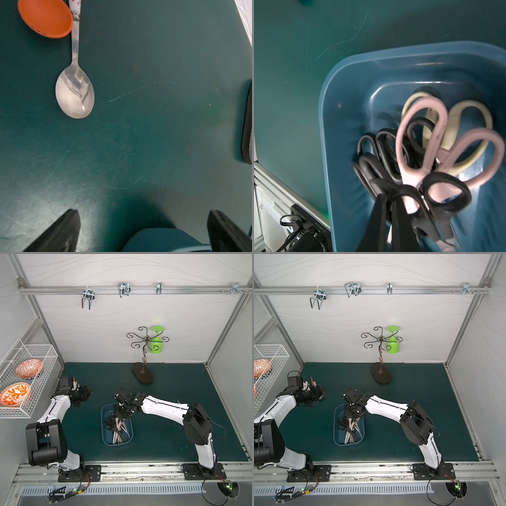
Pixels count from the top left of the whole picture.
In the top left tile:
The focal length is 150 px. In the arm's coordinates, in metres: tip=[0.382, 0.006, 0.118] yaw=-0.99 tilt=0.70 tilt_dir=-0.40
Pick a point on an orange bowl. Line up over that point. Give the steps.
Orange bowl: at (45, 16)
Going straight down, the gripper lands at: (93, 171)
Error right in the image: about -0.041 m
Error up in the image: about 0.142 m
Image right, in the arm's axes = (cos(yaw), sin(yaw)) = (cos(-0.99), sin(-0.99)) = (0.549, -0.836)
Image up, in the arm's axes = (-sin(yaw), cos(yaw)) = (0.836, 0.549)
Move = error right * image right + error up * image up = -0.041 * (0.549, -0.836) + 0.142 * (0.836, 0.549) = (0.096, 0.112) m
New position = tip + move = (0.382, 0.006) + (0.096, 0.112) = (0.478, 0.118) m
Length of the move = sqrt(0.096^2 + 0.112^2) = 0.148 m
Lined up to begin with (within 0.02 m)? 0.148 >= 0.02, so no
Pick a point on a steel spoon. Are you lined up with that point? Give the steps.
Steel spoon: at (75, 95)
Going straight down, the gripper lands at: (93, 171)
Error right in the image: about -0.021 m
Error up in the image: about 0.079 m
Image right, in the arm's axes = (cos(yaw), sin(yaw)) = (cos(-0.99), sin(-0.99)) = (0.549, -0.836)
Image up, in the arm's axes = (-sin(yaw), cos(yaw)) = (0.836, 0.549)
Move = error right * image right + error up * image up = -0.021 * (0.549, -0.836) + 0.079 * (0.836, 0.549) = (0.055, 0.061) m
New position = tip + move = (0.382, 0.006) + (0.055, 0.061) = (0.437, 0.067) m
Length of the move = sqrt(0.055^2 + 0.061^2) = 0.082 m
Lined up (within 0.02 m)? 0.082 >= 0.02, so no
